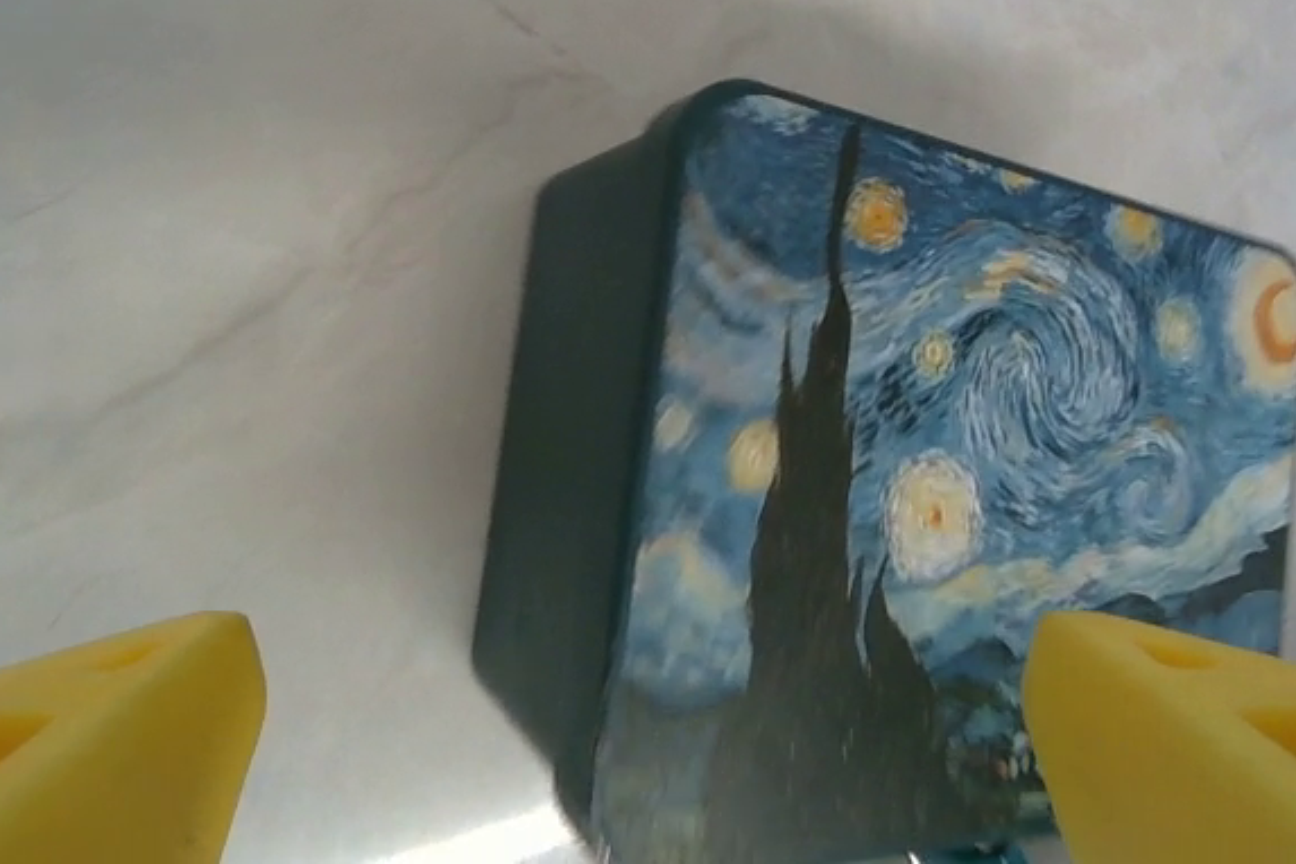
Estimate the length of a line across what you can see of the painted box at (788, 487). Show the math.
True size ≈ 18.5 cm
Edge pixels: (502, 447), (1286, 557)
Size in pixels = √((1286 - 502)² + (557 - 447)²) = 792 px
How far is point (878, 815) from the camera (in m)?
0.154
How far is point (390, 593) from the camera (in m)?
0.191
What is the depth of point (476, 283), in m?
0.200
